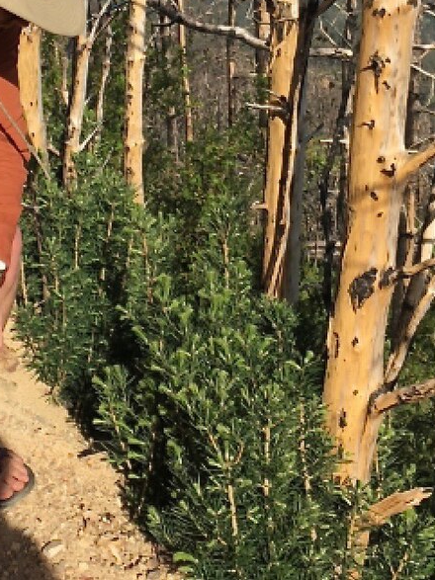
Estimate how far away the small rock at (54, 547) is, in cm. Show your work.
Edges: (43, 555), (62, 541)
Physical size ≈ 8.4 cm
Size in pixels = √((62 − 43)² + (555 − 541)²) = 24 px
Focal length ≈ 710 px
Distance from the camera = focal length × physical size / size in pixels = 710 × 8.4 / 24 = 248.5 cm
